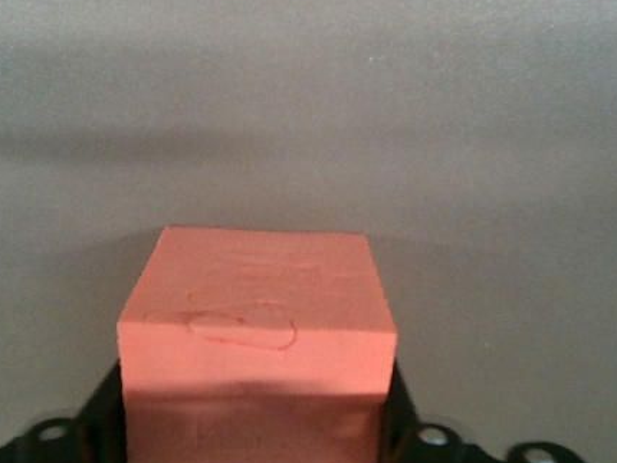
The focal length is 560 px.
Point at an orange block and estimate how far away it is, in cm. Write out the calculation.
Position in the image: (258, 335)
Endpoints: (122, 378), (389, 378)
Apparent size = 389 - 122 = 267 px
True size ≈ 6.0 cm
Depth = focal length * true size / apparent size = 560 * 6.0 / 267 = 12.6 cm
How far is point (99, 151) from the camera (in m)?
0.163
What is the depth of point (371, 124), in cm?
16.1
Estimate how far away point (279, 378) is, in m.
0.126
